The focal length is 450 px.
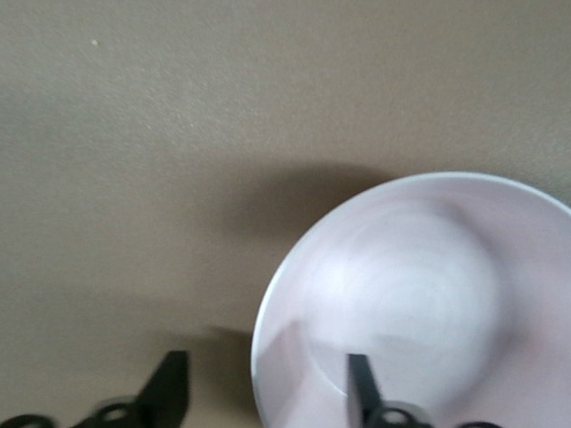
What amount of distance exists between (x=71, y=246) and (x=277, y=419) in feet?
0.369

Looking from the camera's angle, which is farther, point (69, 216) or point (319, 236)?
point (69, 216)

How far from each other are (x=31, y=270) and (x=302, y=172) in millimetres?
122

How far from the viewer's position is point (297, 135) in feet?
0.594

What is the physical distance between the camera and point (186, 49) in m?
0.179

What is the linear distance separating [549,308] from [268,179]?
11.6 centimetres

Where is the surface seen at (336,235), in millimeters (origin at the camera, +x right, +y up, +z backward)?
(20, -8, -173)

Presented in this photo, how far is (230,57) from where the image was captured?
17.9cm

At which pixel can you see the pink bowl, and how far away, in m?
(452, 311), 0.179 m

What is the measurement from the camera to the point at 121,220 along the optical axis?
0.616 ft

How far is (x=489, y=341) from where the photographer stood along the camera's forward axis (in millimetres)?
176

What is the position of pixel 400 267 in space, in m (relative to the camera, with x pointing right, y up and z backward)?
(0.046, -0.021, -0.178)

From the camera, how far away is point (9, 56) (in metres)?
0.182

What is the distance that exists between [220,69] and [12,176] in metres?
0.097

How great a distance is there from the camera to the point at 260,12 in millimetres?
176

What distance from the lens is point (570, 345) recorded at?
0.501ft

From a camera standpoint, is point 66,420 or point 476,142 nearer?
point 476,142
